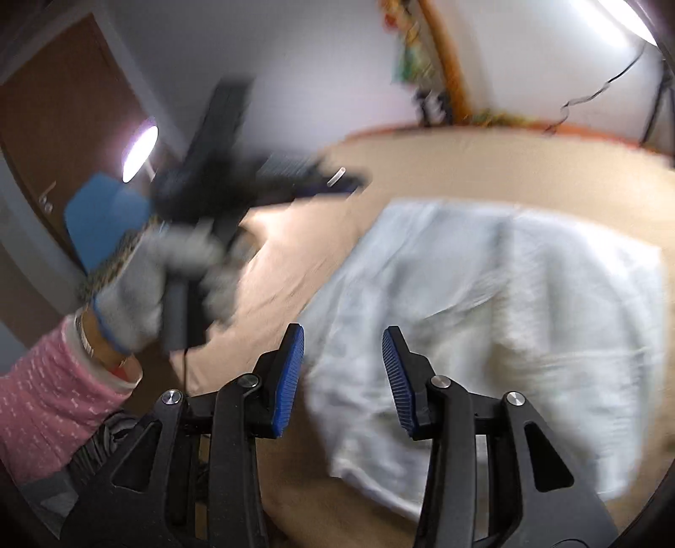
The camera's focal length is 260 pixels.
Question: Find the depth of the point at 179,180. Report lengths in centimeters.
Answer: About 14.2 cm.

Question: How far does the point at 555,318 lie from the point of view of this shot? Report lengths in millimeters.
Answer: About 131 mm.

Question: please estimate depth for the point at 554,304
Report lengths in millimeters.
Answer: About 138 mm.

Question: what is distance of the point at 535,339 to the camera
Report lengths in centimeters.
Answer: About 13.3 cm.

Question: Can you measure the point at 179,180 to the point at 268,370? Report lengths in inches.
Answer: About 5.4 in.

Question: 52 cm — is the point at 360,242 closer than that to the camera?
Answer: Yes.

